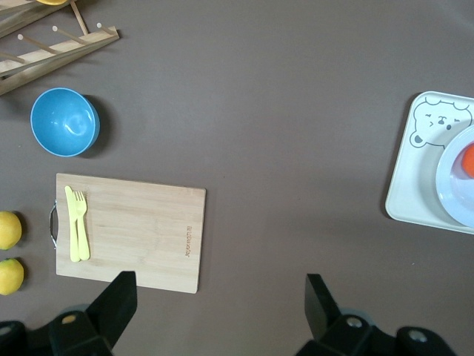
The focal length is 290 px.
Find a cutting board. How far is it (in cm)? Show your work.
Pixel: (133, 230)
Edges: (54, 225), (202, 241)
Size in the image = sqrt((202 - 54)^2 + (241 - 225)^2) = 149 px
True size ≈ 34.3 cm
Depth = focal length * true size / size in the image = 290 * 34.3 / 149 = 66.8 cm
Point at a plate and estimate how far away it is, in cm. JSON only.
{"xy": [452, 178], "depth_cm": 59.0}
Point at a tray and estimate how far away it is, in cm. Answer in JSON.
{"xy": [415, 185], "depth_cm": 59.6}
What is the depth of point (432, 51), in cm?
56.2
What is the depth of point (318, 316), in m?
0.124
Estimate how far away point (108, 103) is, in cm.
60.8
